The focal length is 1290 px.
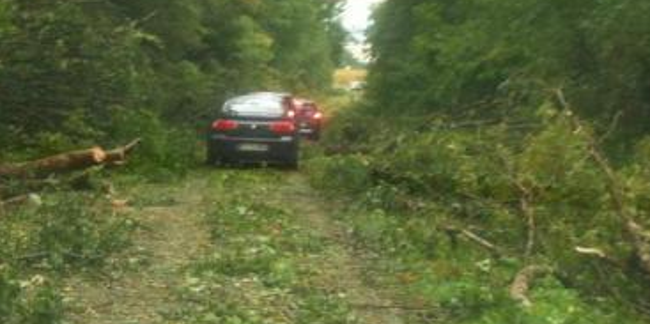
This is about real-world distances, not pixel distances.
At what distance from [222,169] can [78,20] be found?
5.05 meters

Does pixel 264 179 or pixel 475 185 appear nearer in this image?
pixel 475 185

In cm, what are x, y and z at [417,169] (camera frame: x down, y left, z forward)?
(7, -93, 1295)

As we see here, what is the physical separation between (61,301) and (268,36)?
952 cm

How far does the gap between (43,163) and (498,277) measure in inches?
150

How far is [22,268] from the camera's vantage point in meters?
8.40

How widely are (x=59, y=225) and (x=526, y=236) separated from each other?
3.70 metres

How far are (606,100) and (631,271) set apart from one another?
452 cm

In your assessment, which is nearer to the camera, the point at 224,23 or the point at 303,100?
the point at 224,23

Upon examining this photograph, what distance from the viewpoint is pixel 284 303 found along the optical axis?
28.6ft

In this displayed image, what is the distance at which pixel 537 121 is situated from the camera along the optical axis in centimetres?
1163

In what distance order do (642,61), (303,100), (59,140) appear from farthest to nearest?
(303,100)
(642,61)
(59,140)

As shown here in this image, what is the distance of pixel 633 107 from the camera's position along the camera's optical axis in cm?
1342

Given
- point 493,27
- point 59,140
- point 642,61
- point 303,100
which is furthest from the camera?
point 303,100

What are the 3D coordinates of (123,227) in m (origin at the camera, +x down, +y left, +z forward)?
(0.53, 1.63, 10.50)

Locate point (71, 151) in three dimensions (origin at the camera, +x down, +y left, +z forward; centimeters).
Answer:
(-9, 216, 1108)

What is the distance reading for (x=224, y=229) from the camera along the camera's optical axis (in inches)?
451

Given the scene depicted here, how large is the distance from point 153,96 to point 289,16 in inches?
143

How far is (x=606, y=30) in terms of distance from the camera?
13.6 metres

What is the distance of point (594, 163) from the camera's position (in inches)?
403

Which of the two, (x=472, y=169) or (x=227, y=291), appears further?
(x=472, y=169)

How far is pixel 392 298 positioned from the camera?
9.31 meters

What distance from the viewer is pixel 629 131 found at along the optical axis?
12885 millimetres
